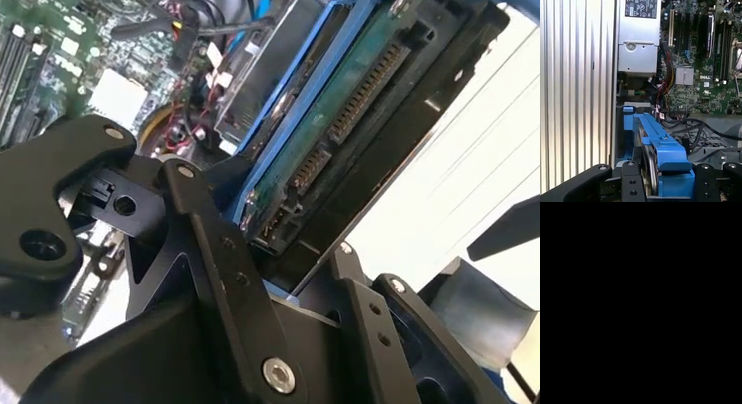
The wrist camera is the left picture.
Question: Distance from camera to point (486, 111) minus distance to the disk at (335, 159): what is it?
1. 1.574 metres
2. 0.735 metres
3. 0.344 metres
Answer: 3.

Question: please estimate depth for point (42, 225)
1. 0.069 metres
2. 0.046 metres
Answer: 1.

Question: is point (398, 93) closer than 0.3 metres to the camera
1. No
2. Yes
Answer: 2.

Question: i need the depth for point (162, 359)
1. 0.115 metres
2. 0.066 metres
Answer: 2.

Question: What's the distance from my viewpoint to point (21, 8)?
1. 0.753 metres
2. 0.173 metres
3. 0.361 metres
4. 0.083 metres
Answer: 3.

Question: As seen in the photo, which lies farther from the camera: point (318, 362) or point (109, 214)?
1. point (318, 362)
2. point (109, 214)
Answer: 2.

